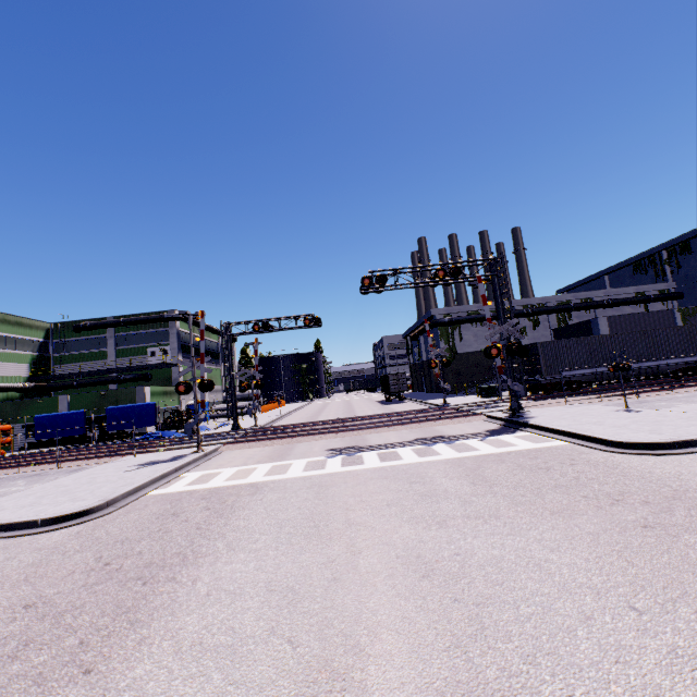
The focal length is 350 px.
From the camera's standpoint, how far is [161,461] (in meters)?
16.8

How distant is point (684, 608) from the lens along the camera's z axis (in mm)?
3857

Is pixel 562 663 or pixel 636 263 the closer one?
pixel 562 663

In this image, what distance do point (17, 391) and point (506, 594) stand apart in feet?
169

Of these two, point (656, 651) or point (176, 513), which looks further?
point (176, 513)

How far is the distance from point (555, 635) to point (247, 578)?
168 inches

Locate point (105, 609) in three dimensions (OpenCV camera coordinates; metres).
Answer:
(-3.60, 3.86, 5.16)

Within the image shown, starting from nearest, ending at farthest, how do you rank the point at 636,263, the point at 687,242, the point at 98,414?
the point at 98,414
the point at 687,242
the point at 636,263

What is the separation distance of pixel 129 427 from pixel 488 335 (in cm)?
2795

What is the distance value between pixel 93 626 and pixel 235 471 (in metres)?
9.18

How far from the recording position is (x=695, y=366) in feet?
83.6

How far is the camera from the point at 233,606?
16.0ft

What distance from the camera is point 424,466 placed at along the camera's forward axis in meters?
11.2

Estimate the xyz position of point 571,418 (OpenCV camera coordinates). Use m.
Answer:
(9.81, 3.09, 15.35)

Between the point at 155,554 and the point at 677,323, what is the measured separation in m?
47.5

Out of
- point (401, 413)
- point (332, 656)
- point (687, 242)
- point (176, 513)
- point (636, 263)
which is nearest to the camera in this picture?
point (332, 656)

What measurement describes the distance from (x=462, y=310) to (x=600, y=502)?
125ft

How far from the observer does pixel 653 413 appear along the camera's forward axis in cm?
1436

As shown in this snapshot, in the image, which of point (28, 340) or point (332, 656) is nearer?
point (332, 656)

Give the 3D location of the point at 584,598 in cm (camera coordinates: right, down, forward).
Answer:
(284, 301, 420)

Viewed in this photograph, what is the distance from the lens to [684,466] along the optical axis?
8.38 metres

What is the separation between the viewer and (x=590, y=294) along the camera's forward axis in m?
43.4

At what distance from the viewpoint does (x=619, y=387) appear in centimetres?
2553
